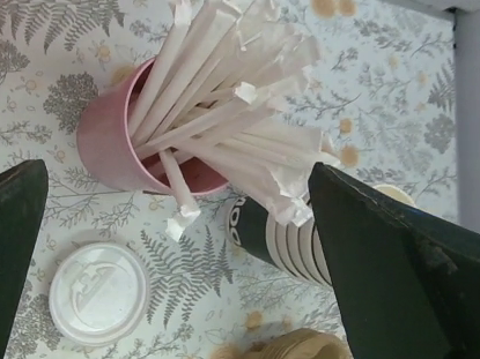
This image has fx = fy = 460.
<question>If paint floods the photo upward from the bottom, does the round white lid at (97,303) stay clear of it longer than the cup?</question>
<answer>no</answer>
<question>Suppose the image is mirrored top-to-bottom; is the round white lid then positioned lower in it than the cup?</question>
<answer>no</answer>
